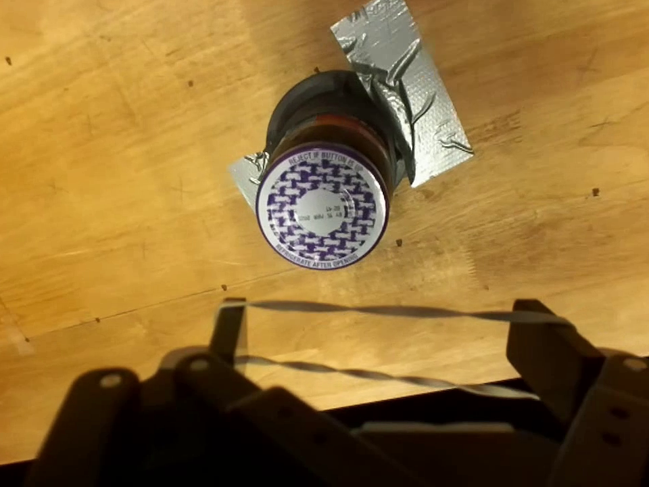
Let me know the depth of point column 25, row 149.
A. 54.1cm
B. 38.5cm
B.
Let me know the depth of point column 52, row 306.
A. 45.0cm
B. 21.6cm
A.
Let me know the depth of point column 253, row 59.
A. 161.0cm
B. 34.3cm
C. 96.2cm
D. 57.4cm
B.
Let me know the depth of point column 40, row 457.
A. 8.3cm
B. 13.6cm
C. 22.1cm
A.
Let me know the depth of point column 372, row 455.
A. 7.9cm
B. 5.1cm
A.
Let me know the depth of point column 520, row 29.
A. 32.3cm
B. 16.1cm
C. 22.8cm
A.
